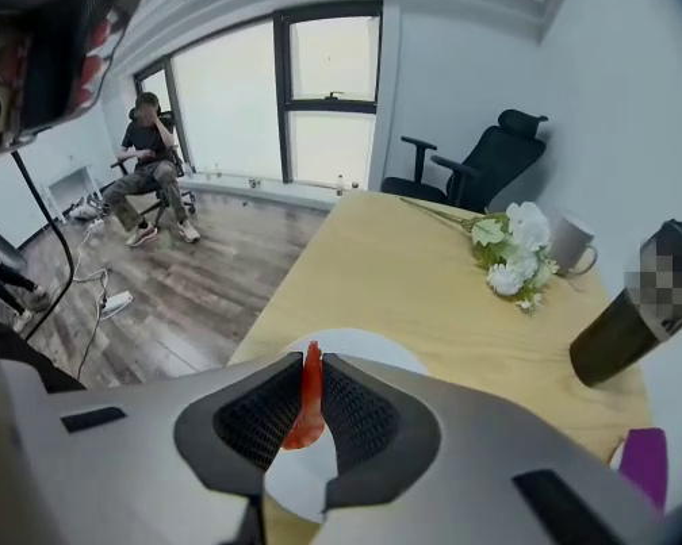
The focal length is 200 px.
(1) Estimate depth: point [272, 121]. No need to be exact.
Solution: 1.69 meters from the camera.
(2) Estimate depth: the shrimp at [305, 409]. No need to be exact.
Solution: 0.10 meters from the camera.
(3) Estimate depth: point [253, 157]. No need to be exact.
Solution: 2.04 meters from the camera.
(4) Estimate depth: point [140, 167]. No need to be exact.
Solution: 1.21 meters from the camera.
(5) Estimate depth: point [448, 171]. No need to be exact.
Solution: 1.36 meters from the camera.
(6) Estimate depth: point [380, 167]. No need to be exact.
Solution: 1.50 meters from the camera.
